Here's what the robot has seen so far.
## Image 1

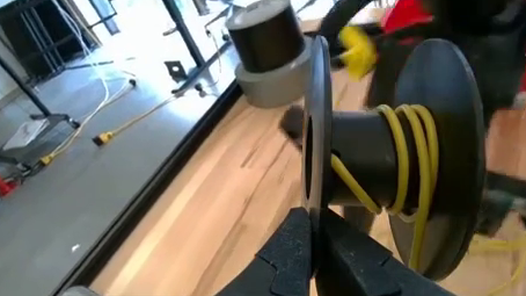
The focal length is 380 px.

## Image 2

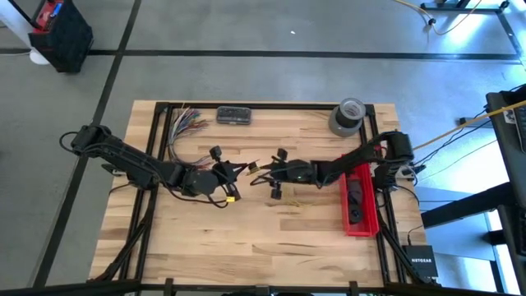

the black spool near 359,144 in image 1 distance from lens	136 millimetres
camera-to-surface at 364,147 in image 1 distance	136 millimetres
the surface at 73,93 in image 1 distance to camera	3654 millimetres
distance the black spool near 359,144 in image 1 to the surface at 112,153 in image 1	2500 millimetres
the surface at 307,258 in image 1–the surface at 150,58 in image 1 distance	3804 millimetres
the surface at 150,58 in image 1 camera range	3614 millimetres
